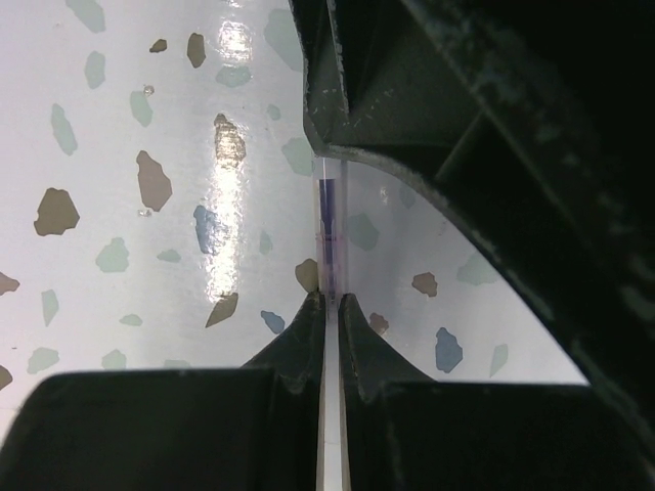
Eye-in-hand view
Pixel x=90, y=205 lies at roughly 146 millimeters from the camera.
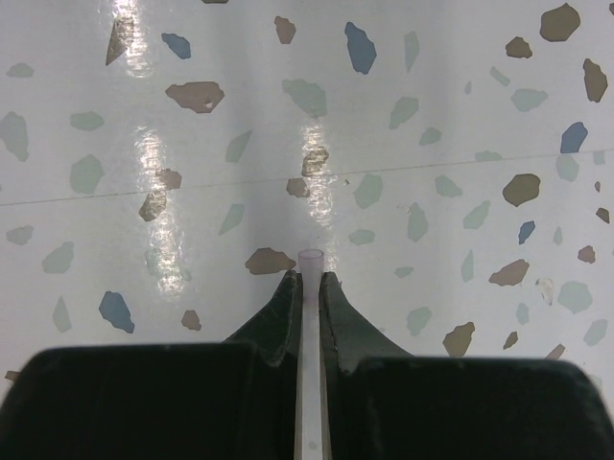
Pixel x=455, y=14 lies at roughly 153 millimeters from the camera.
